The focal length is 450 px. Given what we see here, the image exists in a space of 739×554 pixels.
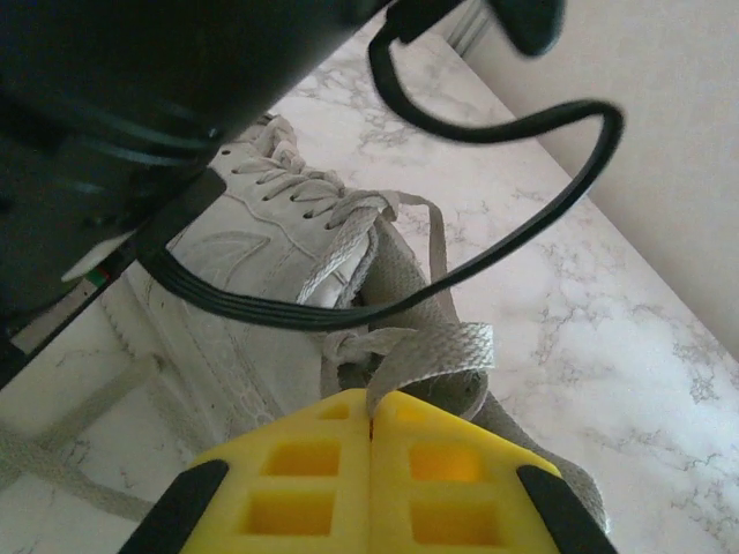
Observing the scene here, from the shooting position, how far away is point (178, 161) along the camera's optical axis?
2.46 inches

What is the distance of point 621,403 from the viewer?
1.155 ft

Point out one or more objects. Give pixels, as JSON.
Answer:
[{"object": "black cable", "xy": [527, 233]}]

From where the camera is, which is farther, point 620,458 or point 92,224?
point 620,458

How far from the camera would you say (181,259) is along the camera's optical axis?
0.521ft

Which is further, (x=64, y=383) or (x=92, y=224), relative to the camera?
(x=64, y=383)

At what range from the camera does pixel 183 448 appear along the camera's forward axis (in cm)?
17.3

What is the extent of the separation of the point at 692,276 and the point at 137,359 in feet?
2.21

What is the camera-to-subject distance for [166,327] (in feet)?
0.51

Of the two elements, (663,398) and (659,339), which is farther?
(659,339)

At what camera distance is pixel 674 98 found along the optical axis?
1.905 ft

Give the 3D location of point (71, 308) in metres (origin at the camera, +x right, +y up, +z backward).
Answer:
(-0.066, -0.007, -0.099)

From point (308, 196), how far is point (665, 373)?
420mm

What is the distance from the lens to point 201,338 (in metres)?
0.14

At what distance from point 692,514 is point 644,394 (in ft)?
0.31

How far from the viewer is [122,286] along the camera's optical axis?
0.570ft

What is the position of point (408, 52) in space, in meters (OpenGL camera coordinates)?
(0.053, 0.296, -0.598)

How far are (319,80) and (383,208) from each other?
1.062 ft
